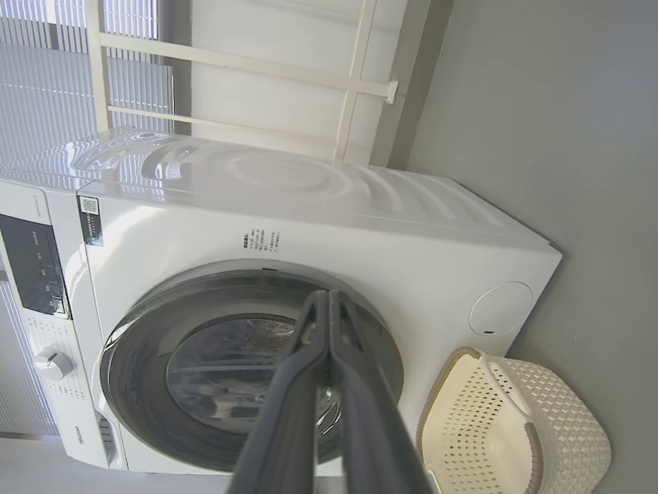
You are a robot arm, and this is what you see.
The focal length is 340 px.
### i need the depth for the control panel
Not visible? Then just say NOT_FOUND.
It's roughly 411 mm from the lens.

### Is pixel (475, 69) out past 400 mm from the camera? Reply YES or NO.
YES

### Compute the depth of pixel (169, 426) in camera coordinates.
The depth is 543 mm.

